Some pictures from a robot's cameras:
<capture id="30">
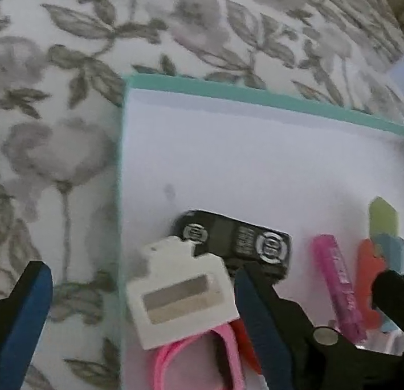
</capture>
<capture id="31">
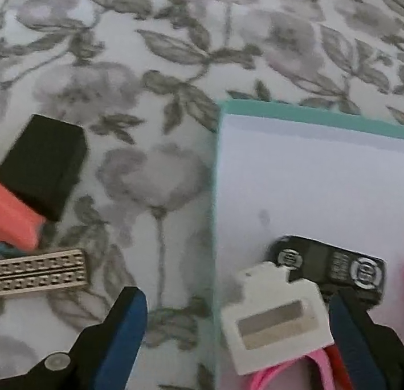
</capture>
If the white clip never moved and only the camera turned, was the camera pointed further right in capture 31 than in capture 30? no
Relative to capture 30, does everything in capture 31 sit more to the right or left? right
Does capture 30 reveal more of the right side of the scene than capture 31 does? yes
